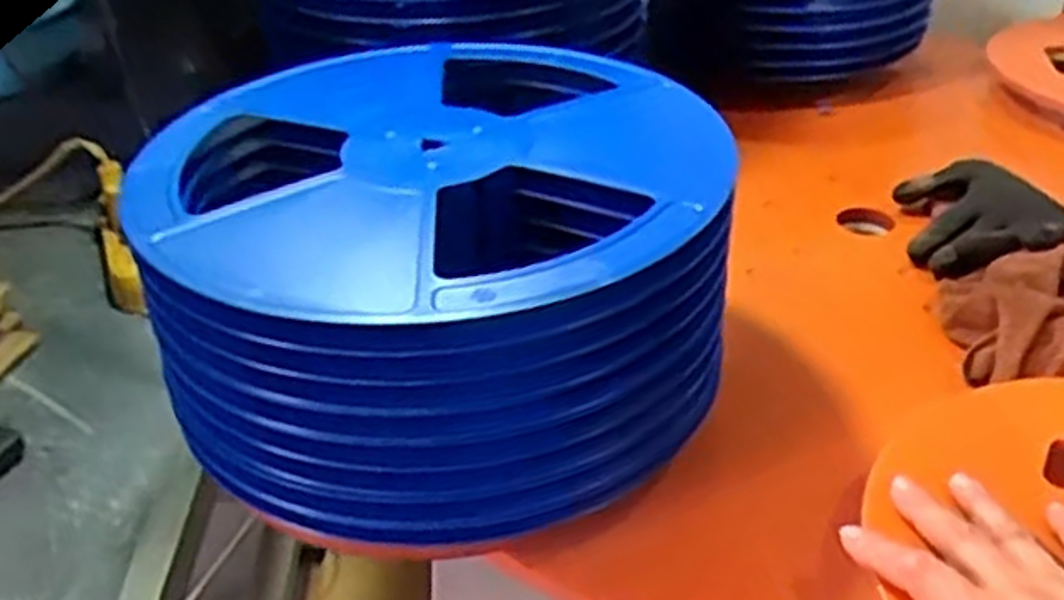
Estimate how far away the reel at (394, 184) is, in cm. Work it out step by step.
Opposite edges: (120, 203), (737, 164)
Real size ≈ 32.8 cm
Apparent size = sqrt((737 - 120)^2 + (203 - 164)^2) = 618 px
Focal length ≈ 1040 px
Distance = focal length * real size / apparent size = 1040 * 32.8 / 618 = 55.2 cm
